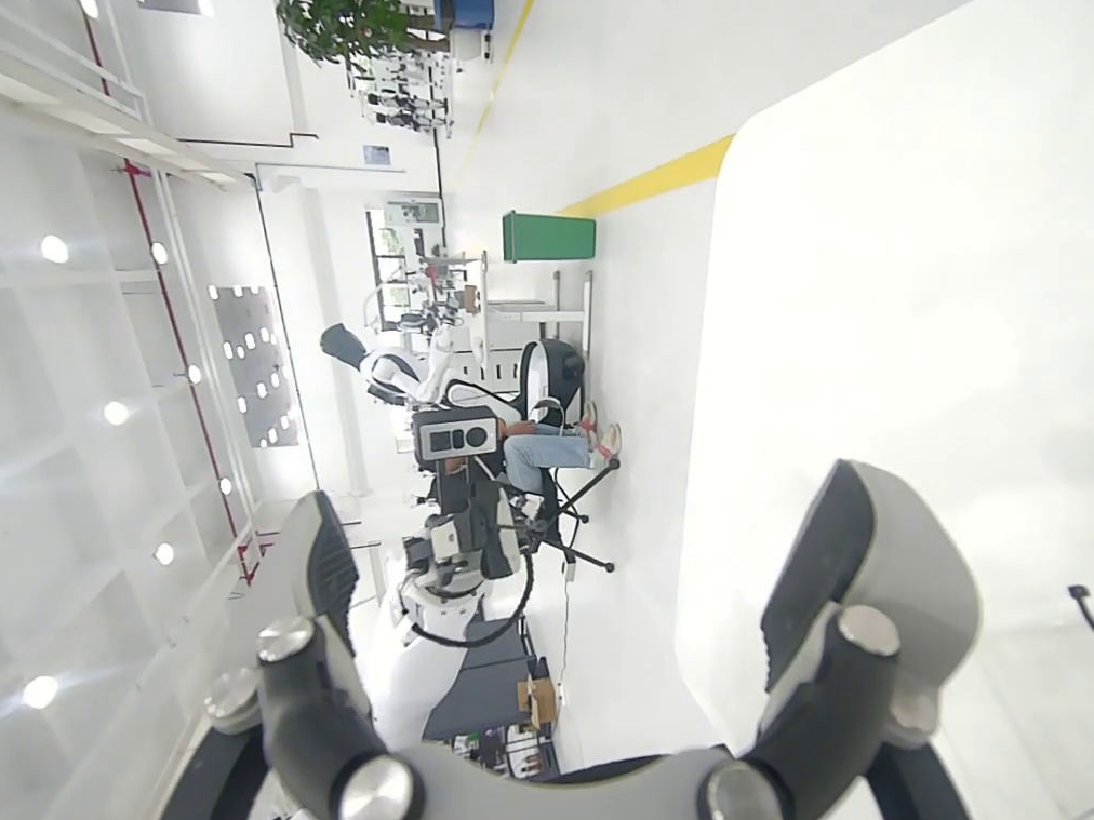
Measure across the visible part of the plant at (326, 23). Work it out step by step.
Physical span ≈ 110.8 cm
Endpoints: (283, 30), (405, 11)
Span in the image = √((405 − 283)² + (30 − 11)²) = 123 px
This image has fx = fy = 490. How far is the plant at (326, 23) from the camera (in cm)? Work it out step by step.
Distance = focal length × physical span / span in the image = 490 × 110.8 / 123 = 441.4 cm
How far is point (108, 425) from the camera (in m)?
5.103
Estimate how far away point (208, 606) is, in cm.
630.7
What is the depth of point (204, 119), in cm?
571.8
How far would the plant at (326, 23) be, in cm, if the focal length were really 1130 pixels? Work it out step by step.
Distance = focal length × physical span / span in the image = 1130 × 110.8 / 123 = 1017.9 cm
